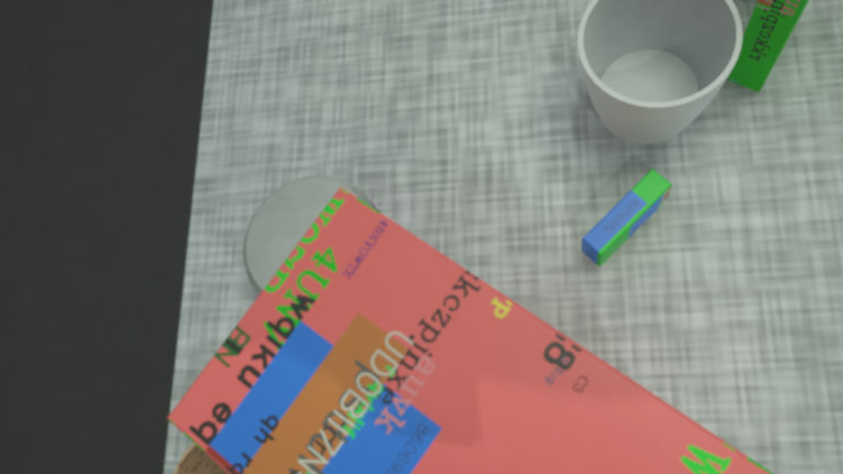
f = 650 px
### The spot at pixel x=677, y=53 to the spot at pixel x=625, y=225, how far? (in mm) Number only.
119

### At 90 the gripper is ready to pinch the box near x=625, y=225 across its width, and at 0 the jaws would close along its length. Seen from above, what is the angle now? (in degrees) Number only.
43

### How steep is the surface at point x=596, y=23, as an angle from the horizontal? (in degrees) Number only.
84

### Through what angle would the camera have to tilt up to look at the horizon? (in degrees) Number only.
68

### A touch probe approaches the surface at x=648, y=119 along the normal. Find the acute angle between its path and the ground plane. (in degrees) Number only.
7

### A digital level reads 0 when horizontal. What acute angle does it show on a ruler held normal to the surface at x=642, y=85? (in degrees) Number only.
90

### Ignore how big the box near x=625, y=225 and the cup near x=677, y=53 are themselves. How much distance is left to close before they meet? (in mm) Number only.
20

